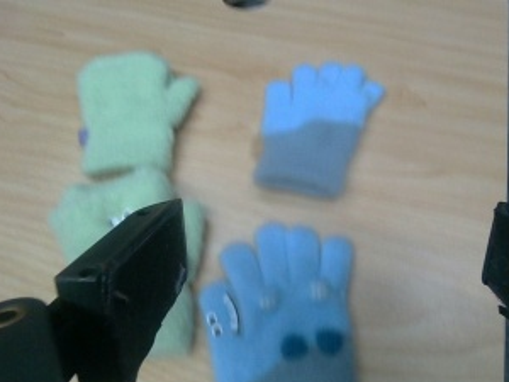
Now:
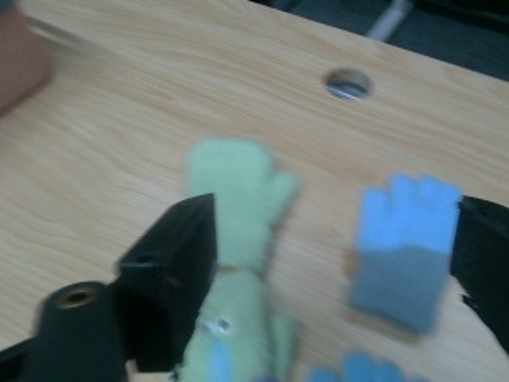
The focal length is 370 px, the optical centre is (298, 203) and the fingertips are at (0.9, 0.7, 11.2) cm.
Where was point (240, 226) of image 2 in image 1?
[138, 130]
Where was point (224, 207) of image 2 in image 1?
[119, 116]
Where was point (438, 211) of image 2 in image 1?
[343, 89]
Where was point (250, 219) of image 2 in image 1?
[148, 123]
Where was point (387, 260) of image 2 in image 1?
[294, 138]
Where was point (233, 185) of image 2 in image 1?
[128, 95]
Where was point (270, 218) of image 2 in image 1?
[171, 119]
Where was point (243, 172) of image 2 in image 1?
[138, 81]
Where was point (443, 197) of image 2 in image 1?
[347, 78]
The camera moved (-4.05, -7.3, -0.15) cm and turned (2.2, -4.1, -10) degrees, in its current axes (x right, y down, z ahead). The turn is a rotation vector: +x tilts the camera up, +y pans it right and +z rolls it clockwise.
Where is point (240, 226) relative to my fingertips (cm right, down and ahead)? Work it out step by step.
In image 1: (138, 130)
Lens distortion: small
With the camera's turn undone = (138, 130) rotated by (-2.2, 4.1, 10) degrees = (183, 123)
Shift in y = 123 − 226 = -103 px
Pixels from centre = 123 − 203 = -80 px
Depth = (focal length × move down − pixels from centre × move ahead) ÷ shift = (370 × (-7.3) − (-80) × (-0.15)) ÷ (-103) = (-2701 − 12) ÷ (-103) = -2713 ÷ (-103) = 26.3 cm
Right of the camera = (x − centre x) × depth ÷ focal length = (240 − 298) × 26.3 ÷ 370 = -4.1 cm
Down from the camera = (y − centre y) × depth ÷ focal length = (226 − 203) × 26.3 ÷ 370 = 1.6 cm
From the fingertips = (right, down, depth) − fingertips = (-4.1, 1.6, 26.3) − (0.9, 0.7, 11.2) = (-5.0, 0.9, 15.1) cm
Is that point where the fingertips would close? no
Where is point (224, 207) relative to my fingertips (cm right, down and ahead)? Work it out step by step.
In image 1: (119, 116)
Lens distortion: small
With the camera's turn undone = (119, 116) rotated by (-2.2, 4.1, 10) degrees = (168, 107)
Shift in y = 107 − 207 = -100 px
Pixels from centre = 107 − 203 = -96 px
Depth = (focal length × move down − pixels from centre × move ahead) ÷ shift = (370 × (-7.3) − (-96) × (-0.15)) ÷ (-100) = (-2701 − 14.4) ÷ (-100) = -2715.4 ÷ (-100) = 27.2 cm
Right of the camera = (x − centre x) × depth ÷ focal length = (224 − 298) × 27.2 ÷ 370 = -5.4 cm
Down from the camera = (y − centre y) × depth ÷ focal length = (207 − 203) × 27.2 ÷ 370 = 0.3 cm
From the fingertips = (right, down, depth) − fingertips = (-5.4, 0.3, 27.2) − (0.9, 0.7, 11.2) = (-6.3, -0.4, 16.0) cm
Is that point where the fingertips would close? no
